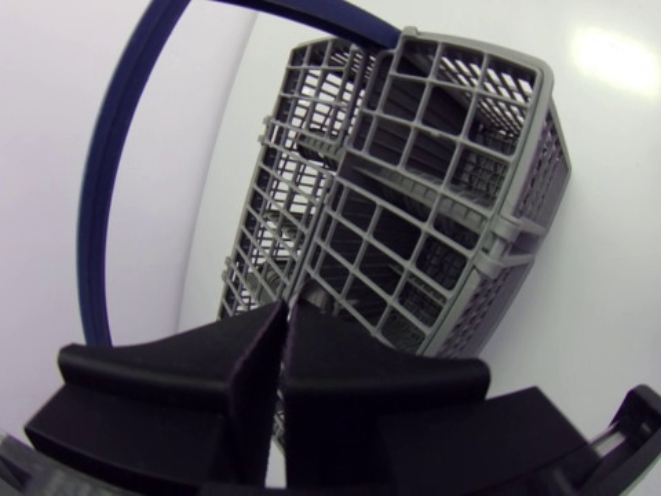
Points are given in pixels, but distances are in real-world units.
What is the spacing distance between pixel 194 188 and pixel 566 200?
25.00 inches

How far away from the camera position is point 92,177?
0.221 ft

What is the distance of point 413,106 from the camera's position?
0.378 ft

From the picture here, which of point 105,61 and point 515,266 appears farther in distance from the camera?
point 105,61

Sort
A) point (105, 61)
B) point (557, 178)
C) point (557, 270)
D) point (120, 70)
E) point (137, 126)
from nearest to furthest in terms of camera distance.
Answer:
point (120, 70) → point (557, 178) → point (557, 270) → point (105, 61) → point (137, 126)

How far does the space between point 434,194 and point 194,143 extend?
1.910 feet

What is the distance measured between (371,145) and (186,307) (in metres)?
0.685

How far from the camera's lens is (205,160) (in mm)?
590

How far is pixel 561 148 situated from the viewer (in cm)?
10.8

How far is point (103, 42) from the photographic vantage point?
345 millimetres

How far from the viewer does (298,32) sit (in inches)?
14.41

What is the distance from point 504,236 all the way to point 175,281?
74.5 centimetres

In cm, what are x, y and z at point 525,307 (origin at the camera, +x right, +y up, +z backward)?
(12.7, -4.1, -17.2)

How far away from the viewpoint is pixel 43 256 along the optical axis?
1.473 ft

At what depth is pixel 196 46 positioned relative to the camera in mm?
454

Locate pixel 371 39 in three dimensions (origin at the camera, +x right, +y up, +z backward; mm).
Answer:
(17, 78, -98)

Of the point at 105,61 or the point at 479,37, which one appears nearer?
the point at 479,37

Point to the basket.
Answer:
(426,207)
